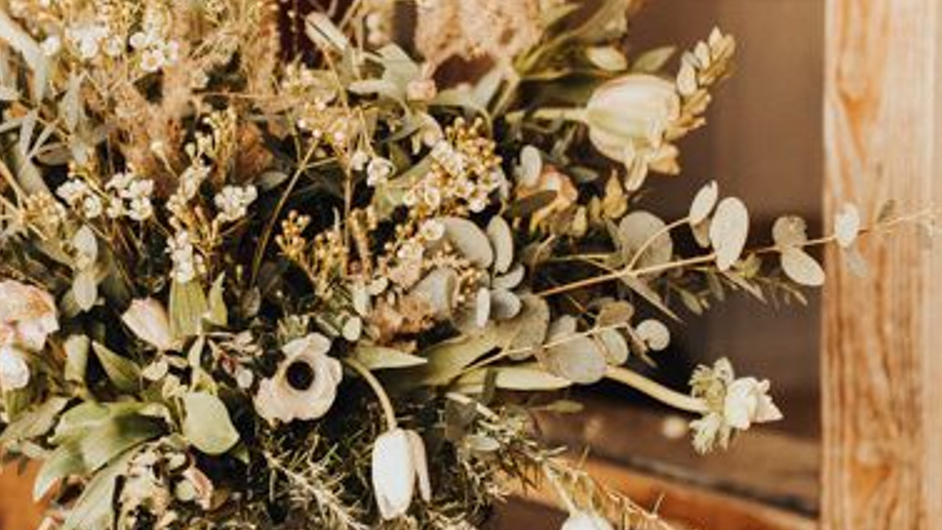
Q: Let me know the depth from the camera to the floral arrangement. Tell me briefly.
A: Somewhere near 217 centimeters.
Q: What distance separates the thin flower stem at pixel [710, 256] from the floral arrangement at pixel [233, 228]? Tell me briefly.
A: Close to 34 centimeters.
